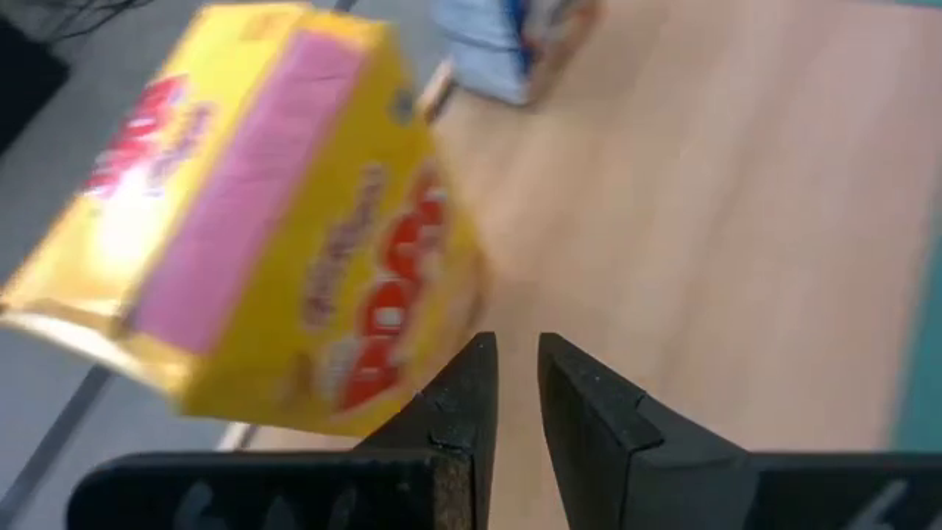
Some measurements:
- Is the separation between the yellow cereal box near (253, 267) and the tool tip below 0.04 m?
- No
